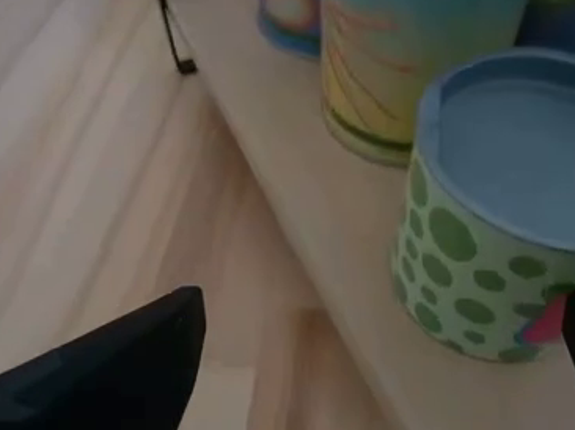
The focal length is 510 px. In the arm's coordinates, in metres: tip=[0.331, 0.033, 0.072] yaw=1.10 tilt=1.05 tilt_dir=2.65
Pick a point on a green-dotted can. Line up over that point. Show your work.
Green-dotted can: pixel (534, 200)
Spot straight below the gripper: (387, 377)
Error right in the image ≈ 0.029 m
Error up in the image ≈ 0.019 m
Image right, in the arm's axes = (cos(yaw), sin(yaw)) = (cos(1.10), sin(1.10)) = (0.454, 0.891)
Image up, in the arm's axes = (-sin(yaw), cos(yaw)) = (-0.891, 0.454)
Move = error right × image right + error up × image up = 0.029 × (0.454, 0.891) + 0.019 × (-0.891, 0.454) = (-0.004, 0.034) m
Target = tip + move = (0.331, 0.033) + (-0.004, 0.034) = (0.327, 0.067) m
Length of the move = √((-0.004)² + 0.034²) = 0.034 m
Lined up before moving (within 0.02 m)? 0.034 ≥ 0.02, so no
